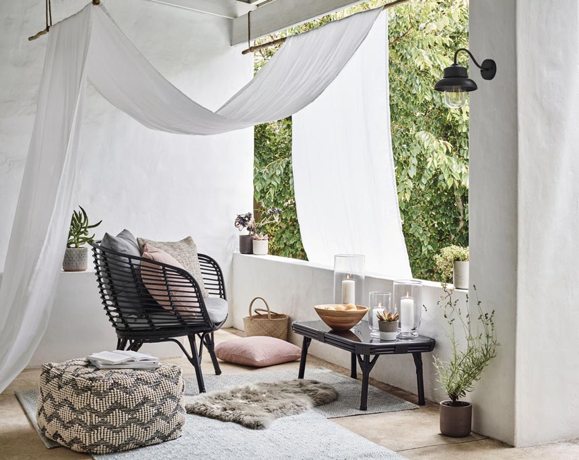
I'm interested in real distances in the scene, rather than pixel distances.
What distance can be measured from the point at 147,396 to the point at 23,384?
1480 mm

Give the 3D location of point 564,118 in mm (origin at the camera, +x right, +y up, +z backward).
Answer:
(1271, 513, -3086)

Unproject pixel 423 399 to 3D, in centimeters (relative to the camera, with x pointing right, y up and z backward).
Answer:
(72, -91, -359)

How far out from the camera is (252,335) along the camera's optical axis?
5.09m

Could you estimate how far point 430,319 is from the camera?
12.1ft

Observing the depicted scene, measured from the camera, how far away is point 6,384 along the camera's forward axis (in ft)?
11.1

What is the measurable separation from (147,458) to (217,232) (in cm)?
317

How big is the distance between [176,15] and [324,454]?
4023 millimetres

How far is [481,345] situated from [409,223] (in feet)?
14.4

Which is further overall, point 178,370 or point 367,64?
point 367,64

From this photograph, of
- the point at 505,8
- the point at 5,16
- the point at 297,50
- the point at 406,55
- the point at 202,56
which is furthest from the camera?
the point at 406,55

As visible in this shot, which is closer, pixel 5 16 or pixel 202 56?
pixel 5 16

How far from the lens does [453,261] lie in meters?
3.52

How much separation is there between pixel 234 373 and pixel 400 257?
4.25 feet

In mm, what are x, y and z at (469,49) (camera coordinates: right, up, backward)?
(864, 865, -3203)

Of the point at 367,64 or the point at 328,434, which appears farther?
the point at 367,64

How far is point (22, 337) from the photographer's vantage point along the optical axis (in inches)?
134

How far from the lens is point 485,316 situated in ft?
10.1

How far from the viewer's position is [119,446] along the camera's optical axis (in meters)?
2.88

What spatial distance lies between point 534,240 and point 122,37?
2.25 meters

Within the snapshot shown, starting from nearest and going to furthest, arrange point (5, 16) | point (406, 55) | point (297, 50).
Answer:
point (297, 50) < point (5, 16) < point (406, 55)

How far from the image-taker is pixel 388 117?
408cm

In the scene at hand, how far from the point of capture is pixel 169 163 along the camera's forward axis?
5.56 metres
